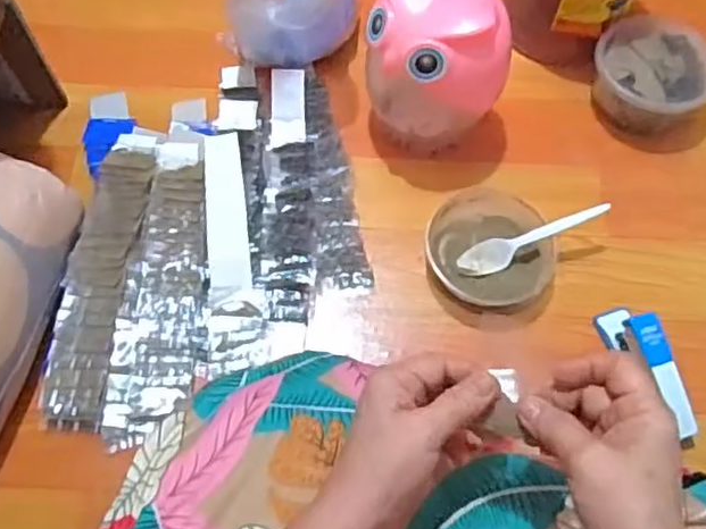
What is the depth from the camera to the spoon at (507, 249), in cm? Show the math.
Edge pixels: (458, 257), (608, 211)
Physical span across the view ~ 14.4 cm
Span in the image = sqrt((608 - 458)**2 + (257 - 211)**2) = 157 px
Focal length ~ 710 px
Depth = focal length * physical span / span in the image = 710 * 14.4 / 157 = 65.1 cm
